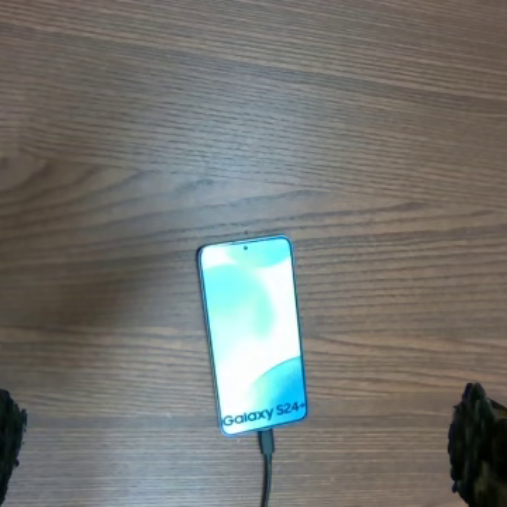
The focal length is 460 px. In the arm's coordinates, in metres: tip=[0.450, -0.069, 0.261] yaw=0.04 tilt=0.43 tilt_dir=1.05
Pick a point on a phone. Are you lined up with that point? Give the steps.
Phone: pixel (245, 266)
Going straight down, the gripper lands at: (156, 265)
Offset right in the picture: about 0.069 m
Offset up in the picture: about -0.001 m
Picture right, in the arm's axes = (cos(yaw), sin(yaw)) = (cos(0.04), sin(0.04)) = (0.999, 0.040)
Picture up, in the arm's axes = (-sin(yaw), cos(yaw)) = (-0.040, 0.999)
Move = offset right * picture right + offset up * picture up = 0.069 * (0.999, 0.040) + (-0.001) * (-0.040, 0.999) = (0.069, 0.002) m
Goal = tip + move = (0.450, -0.069) + (0.069, 0.002) = (0.519, -0.067) m
Distance to move = sqrt(0.069^2 + 0.002^2) = 0.069 m
Lined up (within 0.02 m)? 0.069 >= 0.02, so no
